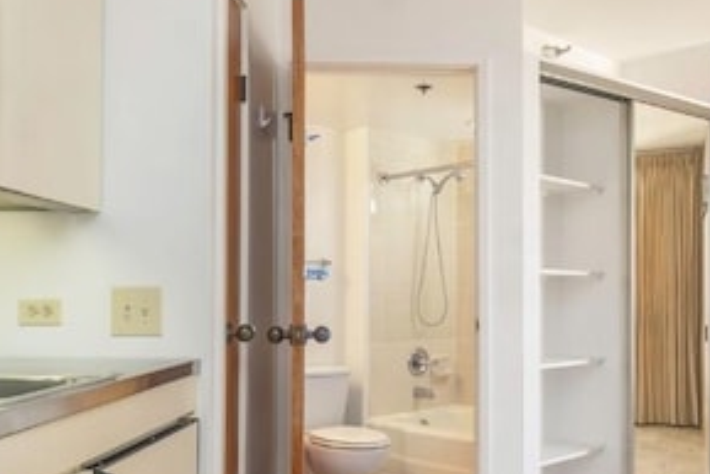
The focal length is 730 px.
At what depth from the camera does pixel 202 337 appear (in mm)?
1985

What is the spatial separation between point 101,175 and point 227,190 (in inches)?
12.1

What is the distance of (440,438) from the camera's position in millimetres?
3815

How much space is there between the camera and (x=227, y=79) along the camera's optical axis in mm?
2170

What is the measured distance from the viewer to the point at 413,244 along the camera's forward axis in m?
4.97

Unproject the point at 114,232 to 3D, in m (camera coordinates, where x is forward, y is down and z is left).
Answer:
(2.05, 0.00, 0.60)

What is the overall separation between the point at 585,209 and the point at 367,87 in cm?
166

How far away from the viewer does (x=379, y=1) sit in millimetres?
2935

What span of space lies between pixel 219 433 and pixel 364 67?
5.01 ft

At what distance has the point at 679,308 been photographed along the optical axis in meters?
3.29

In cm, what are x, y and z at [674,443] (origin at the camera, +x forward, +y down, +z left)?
(322, 98, -151)

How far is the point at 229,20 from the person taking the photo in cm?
226

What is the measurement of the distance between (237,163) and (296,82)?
0.29 metres

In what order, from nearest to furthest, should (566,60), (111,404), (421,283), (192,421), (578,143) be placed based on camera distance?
(111,404), (192,421), (578,143), (566,60), (421,283)

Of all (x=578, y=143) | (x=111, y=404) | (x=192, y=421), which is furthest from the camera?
(x=578, y=143)

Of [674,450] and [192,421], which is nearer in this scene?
[192,421]

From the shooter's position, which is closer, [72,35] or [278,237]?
[72,35]

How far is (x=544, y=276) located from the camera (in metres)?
3.09

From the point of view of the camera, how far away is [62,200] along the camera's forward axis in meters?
1.88

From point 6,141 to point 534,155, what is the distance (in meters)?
1.83

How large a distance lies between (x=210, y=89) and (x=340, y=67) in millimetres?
979

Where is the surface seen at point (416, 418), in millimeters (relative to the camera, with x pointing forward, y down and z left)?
(4405, 1110, -389)

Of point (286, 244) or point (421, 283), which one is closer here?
point (286, 244)
